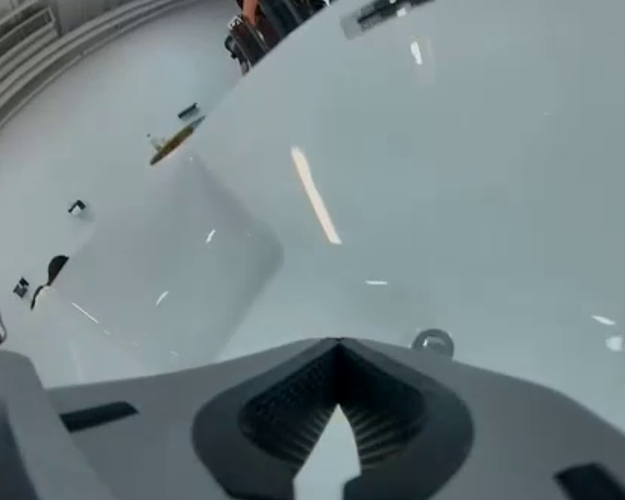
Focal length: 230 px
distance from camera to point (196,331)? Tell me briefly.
Depth: 603 millimetres.

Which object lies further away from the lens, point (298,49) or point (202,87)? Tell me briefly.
Point (202,87) is further away.

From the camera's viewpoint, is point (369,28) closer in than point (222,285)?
Yes

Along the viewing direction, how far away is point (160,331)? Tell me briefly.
It's about 575 millimetres away.

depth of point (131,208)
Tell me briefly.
About 562 millimetres from the camera.

